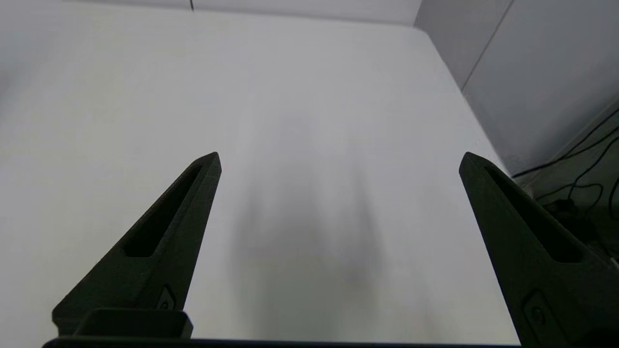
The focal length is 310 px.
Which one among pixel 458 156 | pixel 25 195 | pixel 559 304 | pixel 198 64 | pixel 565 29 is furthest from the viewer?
pixel 565 29

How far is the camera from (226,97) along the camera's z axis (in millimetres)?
395

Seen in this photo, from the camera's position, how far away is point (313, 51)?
50.1cm

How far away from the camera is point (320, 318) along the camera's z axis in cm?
22.9

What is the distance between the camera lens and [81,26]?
18.48 inches

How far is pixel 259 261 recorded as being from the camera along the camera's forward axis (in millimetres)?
254

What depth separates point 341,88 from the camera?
0.441 meters

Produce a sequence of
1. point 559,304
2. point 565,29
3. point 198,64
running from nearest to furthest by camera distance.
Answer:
point 559,304
point 198,64
point 565,29

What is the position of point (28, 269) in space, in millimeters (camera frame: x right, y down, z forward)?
(-207, 69, 228)

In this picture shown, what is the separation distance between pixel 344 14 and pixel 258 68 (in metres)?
0.234

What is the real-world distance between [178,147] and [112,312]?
11.42 inches

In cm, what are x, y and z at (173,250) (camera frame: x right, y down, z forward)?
(-3.8, 2.0, 8.6)

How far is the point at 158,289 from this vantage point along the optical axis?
7.7 centimetres

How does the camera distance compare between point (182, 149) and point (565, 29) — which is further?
point (565, 29)

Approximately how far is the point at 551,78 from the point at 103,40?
1.011m

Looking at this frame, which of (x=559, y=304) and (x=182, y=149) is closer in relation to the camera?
(x=559, y=304)

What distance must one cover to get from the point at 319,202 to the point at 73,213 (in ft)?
0.700

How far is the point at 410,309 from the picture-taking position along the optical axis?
0.240m

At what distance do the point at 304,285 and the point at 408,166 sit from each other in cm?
18.3

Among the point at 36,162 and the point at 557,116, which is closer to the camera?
the point at 36,162

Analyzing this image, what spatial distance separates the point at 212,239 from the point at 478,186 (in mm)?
213

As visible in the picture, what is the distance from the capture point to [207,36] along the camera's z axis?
1.620 feet

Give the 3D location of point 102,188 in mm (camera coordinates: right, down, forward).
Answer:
(-190, 11, 283)
